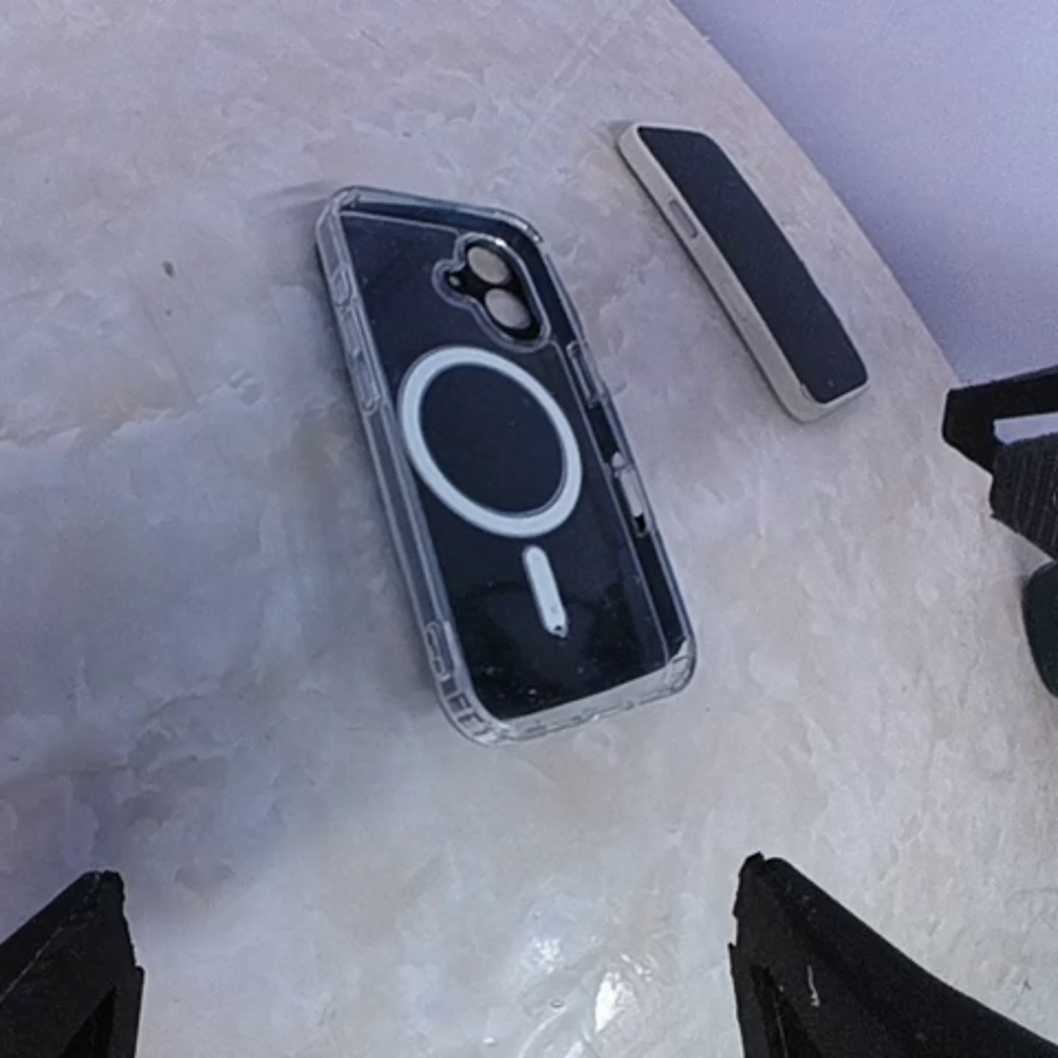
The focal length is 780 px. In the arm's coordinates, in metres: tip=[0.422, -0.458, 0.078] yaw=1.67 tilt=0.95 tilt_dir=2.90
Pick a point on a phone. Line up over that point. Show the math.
Phone: at (549, 611)
Where the gripper would land: (295, 893)
Offset right in the image ~ 0.058 m
Offset up in the image ~ 0.065 m
Image right, in the arm's axes = (cos(yaw), sin(yaw)) = (cos(1.67), sin(1.67)) = (-0.099, 0.995)
Image up, in the arm's axes = (-sin(yaw), cos(yaw)) = (-0.995, -0.099)
Move = offset right * image right + offset up * image up = 0.058 * (-0.099, 0.995) + 0.065 * (-0.995, -0.099) = (-0.070, 0.051) m
New position = tip + move = (0.422, -0.458) + (-0.070, 0.051) = (0.352, -0.407) m
Distance to move = sqrt((-0.070)**2 + 0.051**2) = 0.087 m
Lined up before the move (within 0.02 m)? 0.087 >= 0.02, so no
